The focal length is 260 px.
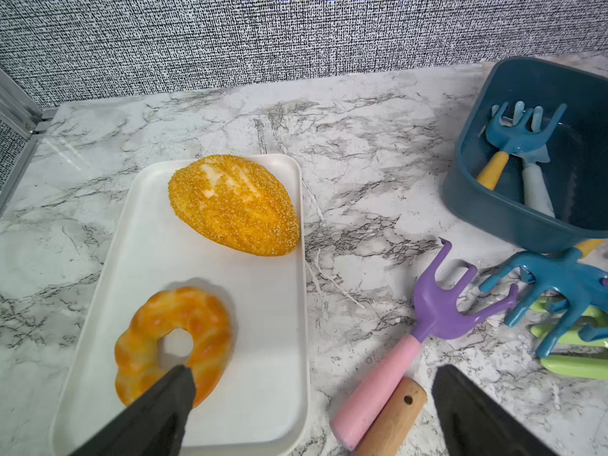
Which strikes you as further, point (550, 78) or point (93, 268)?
point (550, 78)

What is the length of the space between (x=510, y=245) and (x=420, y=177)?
0.401 feet

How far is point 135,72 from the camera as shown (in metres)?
0.426

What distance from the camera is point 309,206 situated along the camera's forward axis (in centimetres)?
31.6

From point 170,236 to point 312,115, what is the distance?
0.257 meters

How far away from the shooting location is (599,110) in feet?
1.019

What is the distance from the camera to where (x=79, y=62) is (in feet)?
1.346

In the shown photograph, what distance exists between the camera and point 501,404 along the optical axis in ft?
0.707

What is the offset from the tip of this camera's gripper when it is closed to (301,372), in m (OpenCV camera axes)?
(-0.004, 0.072, 0.137)

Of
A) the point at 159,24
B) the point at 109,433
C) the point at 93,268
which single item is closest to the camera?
the point at 109,433

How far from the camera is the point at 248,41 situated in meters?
0.410

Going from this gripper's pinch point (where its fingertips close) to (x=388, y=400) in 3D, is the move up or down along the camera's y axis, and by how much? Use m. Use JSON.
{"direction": "down", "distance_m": 0.084}

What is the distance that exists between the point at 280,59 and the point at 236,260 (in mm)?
334

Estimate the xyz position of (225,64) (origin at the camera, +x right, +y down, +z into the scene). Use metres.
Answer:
(-0.130, -0.255, 0.430)

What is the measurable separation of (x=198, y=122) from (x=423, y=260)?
0.365 metres

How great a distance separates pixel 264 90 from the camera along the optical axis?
0.422 m

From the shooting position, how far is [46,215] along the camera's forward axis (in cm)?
33.0

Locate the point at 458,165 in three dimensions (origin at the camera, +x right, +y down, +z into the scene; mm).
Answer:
(154, -58, 253)

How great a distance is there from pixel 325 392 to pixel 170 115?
1.373 feet

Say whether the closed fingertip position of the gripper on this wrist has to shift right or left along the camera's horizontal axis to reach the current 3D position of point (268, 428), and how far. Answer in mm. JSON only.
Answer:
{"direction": "left", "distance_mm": 32}

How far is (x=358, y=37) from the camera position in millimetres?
417

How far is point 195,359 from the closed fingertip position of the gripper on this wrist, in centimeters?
16.5

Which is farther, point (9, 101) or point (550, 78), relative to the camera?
point (9, 101)

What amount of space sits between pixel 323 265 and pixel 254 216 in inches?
3.55

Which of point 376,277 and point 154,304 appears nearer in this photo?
point 154,304

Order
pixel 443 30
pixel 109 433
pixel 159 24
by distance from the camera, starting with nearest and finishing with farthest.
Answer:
pixel 109 433
pixel 159 24
pixel 443 30

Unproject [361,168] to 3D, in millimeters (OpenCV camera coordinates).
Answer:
(78, -73, 340)
